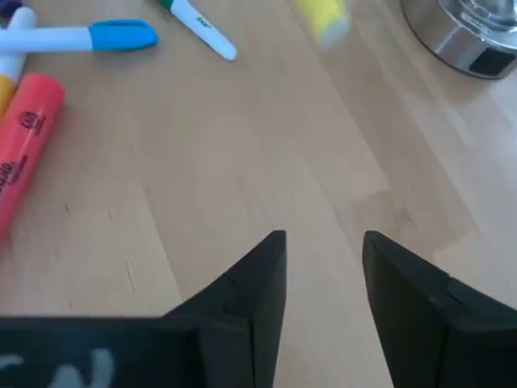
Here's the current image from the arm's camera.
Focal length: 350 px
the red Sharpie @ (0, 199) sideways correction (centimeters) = 13.2 left
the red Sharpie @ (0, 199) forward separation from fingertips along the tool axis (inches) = 1.5
